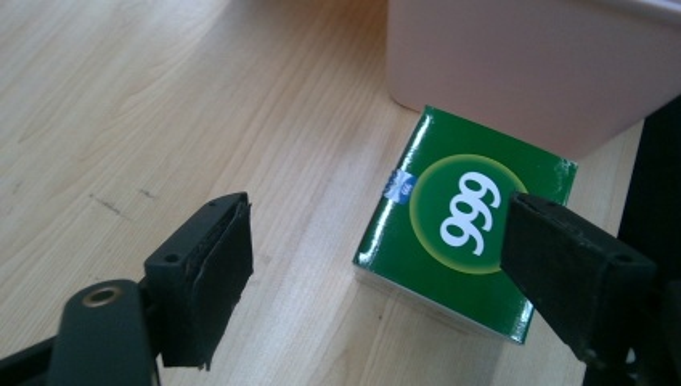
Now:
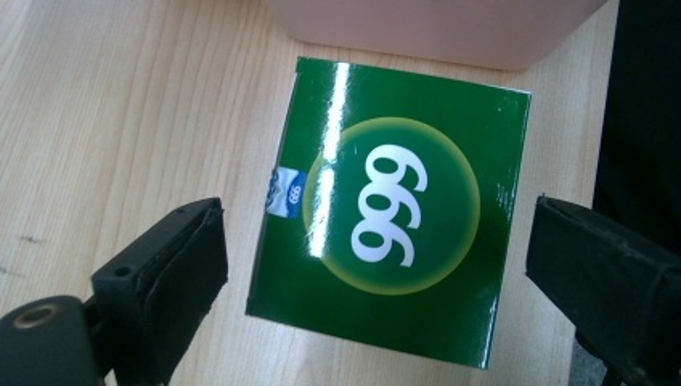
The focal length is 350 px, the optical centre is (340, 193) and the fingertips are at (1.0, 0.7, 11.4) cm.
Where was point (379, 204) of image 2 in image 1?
[464, 209]
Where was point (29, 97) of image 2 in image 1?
[184, 92]
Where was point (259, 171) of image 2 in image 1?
[344, 187]
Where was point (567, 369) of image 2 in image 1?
out of view
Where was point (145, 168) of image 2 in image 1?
[255, 163]
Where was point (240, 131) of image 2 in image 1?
[336, 155]
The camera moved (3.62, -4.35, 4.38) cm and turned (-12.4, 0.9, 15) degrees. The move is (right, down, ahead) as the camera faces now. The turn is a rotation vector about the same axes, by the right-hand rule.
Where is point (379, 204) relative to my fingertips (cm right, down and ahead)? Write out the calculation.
Same point in image 1: (464, 209)
Lens distortion: small
Corrected for the turn = (464, 209) rotated by (12.4, -0.9, -15) degrees = (451, 101)
Disparity in y = 101 - 204 = -103 px
Pixels from centre = 101 - 193 = -92 px
Depth = (focal length × move down - pixels from centre × move ahead) / disparity = (350 × (-4.35) - (-92) × 4.38) / (-103) = (-1522.5 - (-402.96)) / (-103) = -1119.54 / (-103) = 10.9 cm
Right of the camera = (x - centre x) × depth / focal length = (379 - 340) × 10.9 / 350 = 1.2 cm
Down from the camera = (y - centre y) × depth / focal length = (204 - 193) × 10.9 / 350 = 0.3 cm
Offset = (right, down, depth) - fingertips = (1.2, 0.3, 10.9) - (1.0, 0.7, 11.4) = (0.2, -0.4, -0.5) cm
Would closing now pinch that exact spot? yes
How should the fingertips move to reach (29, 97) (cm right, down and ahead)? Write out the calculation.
Same point in image 1: (184, 92)
Lens distortion: small
Corrected for the turn = (184, 92) rotated by (12.4, -0.9, -15) degrees = (132, 53)
Disparity in x = 132 - 29 = 103 px
Pixels from centre = 132 - 340 = -208 px
Depth = (focal length × move right - pixels from centre × move ahead) / disparity = (350 × 3.62 - (-208) × 4.38) / 103 = (1267 - (-911.04)) / 103 = 2178.04 / 103 = 21.1 cm
Right of the camera ≈ -19.0 cm
Down from the camera ≈ -5.9 cm
Offset = (right, down, depth) - fingertips = (-19.0, -5.9, 21.1) - (1.0, 0.7, 11.4) = (-20.0, -6.6, 9.7) cm
Would closing now pinch that exact spot? no
